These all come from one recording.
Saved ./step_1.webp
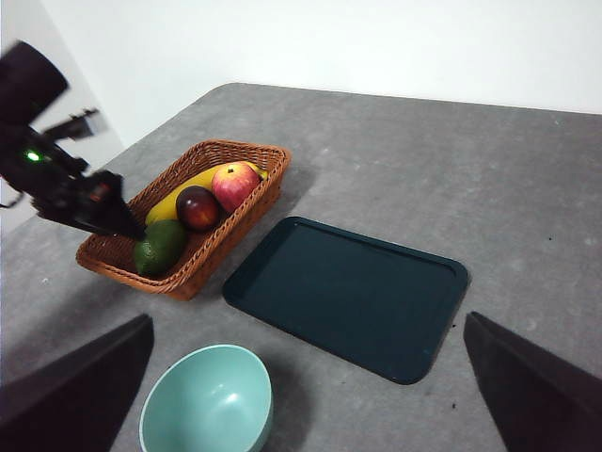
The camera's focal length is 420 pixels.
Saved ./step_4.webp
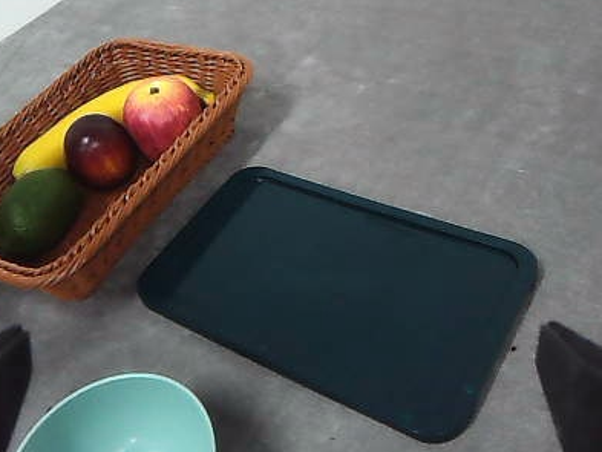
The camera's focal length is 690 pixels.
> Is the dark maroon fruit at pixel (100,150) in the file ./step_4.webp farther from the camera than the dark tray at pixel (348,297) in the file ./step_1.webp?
Yes.
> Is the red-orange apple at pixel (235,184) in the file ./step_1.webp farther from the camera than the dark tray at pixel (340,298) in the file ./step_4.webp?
Yes.
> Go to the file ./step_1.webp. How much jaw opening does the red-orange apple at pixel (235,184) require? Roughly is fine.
About 7 cm.
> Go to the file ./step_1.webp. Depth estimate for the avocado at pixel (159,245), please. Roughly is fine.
About 56 cm.
